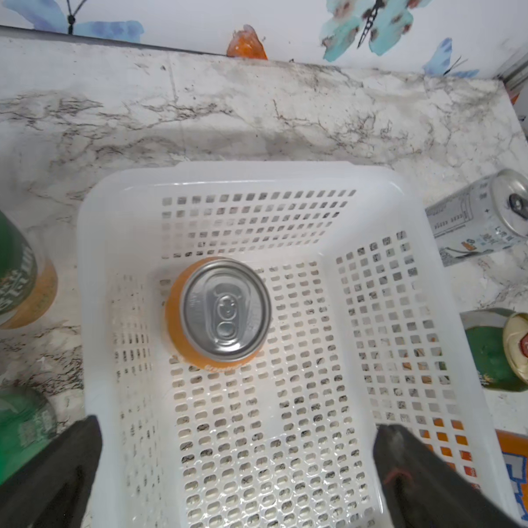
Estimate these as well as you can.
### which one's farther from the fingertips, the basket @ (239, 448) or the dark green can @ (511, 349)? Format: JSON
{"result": "dark green can"}

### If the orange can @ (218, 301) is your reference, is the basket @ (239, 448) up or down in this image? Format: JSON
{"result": "down"}

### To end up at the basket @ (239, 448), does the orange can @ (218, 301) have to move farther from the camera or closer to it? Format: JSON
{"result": "farther"}

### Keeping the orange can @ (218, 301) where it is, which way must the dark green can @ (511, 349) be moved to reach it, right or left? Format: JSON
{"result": "left"}

